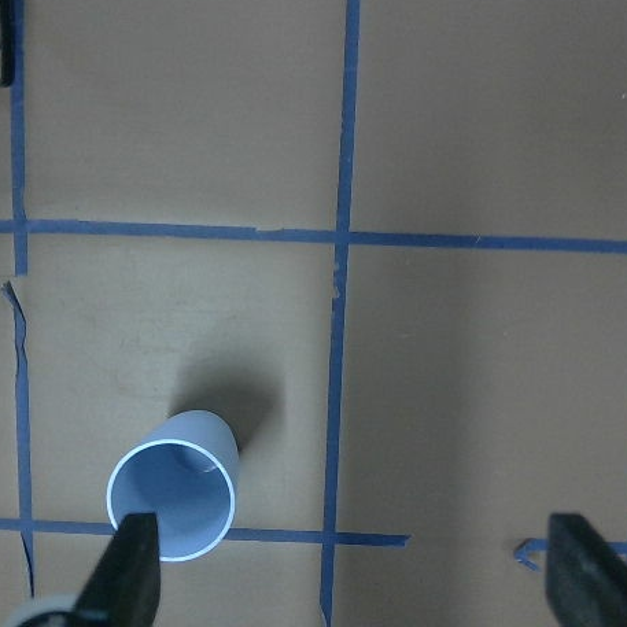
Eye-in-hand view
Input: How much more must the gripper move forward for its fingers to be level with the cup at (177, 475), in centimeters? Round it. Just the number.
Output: 31
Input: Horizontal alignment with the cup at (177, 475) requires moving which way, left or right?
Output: left
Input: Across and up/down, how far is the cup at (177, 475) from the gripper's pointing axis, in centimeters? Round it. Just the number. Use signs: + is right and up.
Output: [-11, -11]
